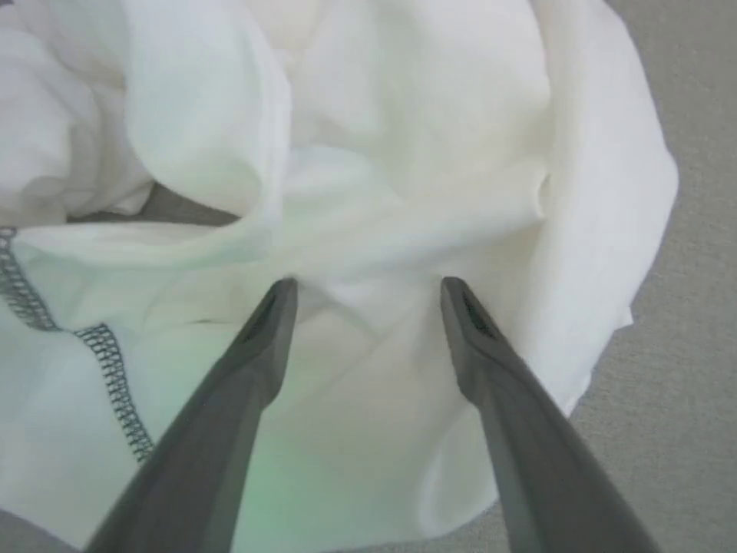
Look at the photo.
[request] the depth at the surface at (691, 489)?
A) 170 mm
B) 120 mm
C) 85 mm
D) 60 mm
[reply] A
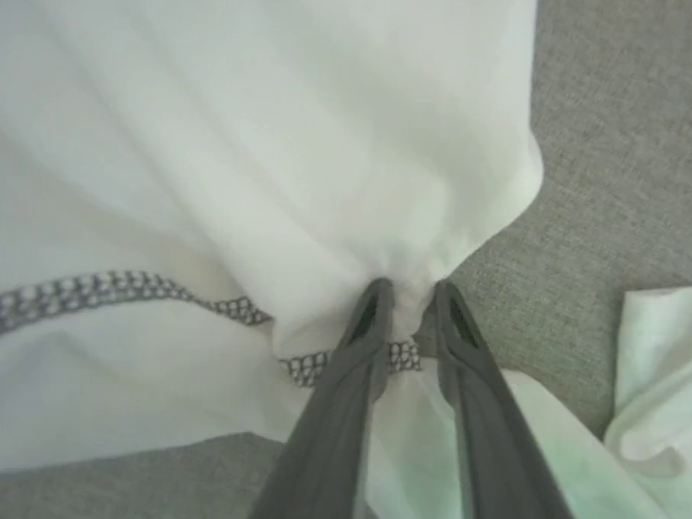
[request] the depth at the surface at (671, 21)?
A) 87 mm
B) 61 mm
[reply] A
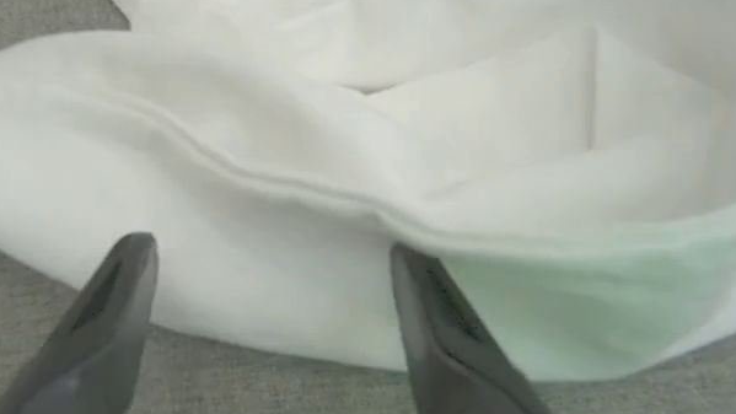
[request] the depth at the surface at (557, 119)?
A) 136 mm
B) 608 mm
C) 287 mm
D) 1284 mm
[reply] A
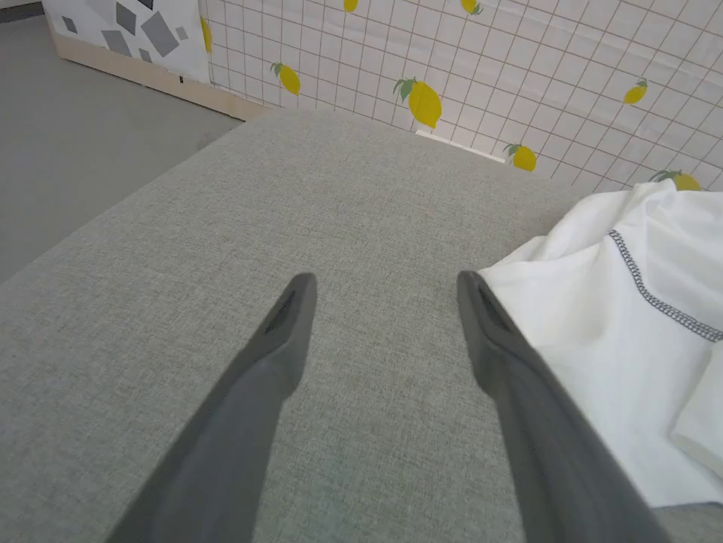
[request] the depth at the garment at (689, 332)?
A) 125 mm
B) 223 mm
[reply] B
